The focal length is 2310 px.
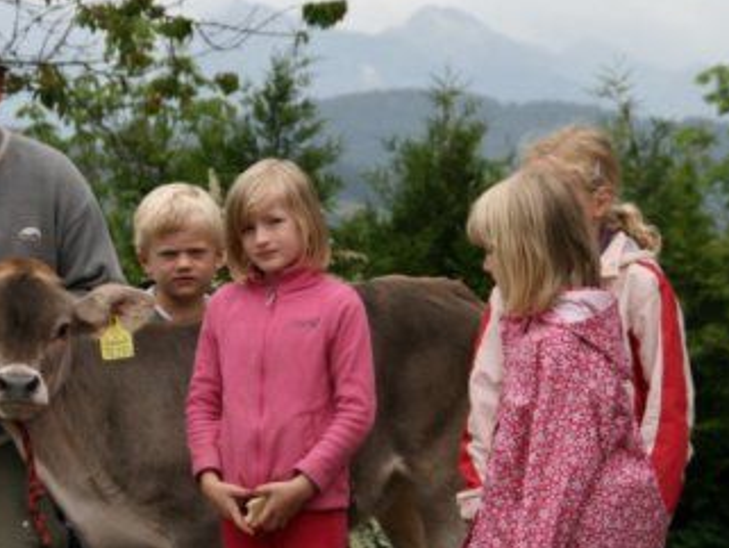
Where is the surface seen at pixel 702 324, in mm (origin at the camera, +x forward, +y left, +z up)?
(16158, -2349, -349)

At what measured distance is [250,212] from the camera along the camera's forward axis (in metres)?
6.58

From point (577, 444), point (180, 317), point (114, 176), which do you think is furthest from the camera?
point (114, 176)

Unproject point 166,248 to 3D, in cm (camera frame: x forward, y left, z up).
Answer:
(738, 63, 8)

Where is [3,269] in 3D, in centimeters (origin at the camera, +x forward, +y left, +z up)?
(647, 101, 1)

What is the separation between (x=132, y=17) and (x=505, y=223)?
30.0 feet

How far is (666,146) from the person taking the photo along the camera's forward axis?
1848 centimetres

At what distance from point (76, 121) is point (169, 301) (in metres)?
9.24

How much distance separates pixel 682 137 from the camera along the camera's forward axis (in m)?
34.7

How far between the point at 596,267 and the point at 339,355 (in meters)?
0.78

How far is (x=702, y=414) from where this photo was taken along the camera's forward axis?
1588 centimetres

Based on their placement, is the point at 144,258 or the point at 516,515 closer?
the point at 516,515

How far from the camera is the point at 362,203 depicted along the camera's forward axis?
17668 millimetres

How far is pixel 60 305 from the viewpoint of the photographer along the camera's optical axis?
652 centimetres

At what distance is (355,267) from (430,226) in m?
1.07

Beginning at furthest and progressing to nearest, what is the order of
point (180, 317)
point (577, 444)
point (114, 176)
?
1. point (114, 176)
2. point (180, 317)
3. point (577, 444)

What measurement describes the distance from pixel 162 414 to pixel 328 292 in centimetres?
74

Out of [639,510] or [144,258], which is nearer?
[639,510]

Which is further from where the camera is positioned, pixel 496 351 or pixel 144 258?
pixel 144 258

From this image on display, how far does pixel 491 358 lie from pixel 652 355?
51 centimetres

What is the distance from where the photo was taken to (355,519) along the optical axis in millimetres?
7417

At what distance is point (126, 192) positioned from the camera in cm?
1943

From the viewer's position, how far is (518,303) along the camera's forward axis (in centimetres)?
612
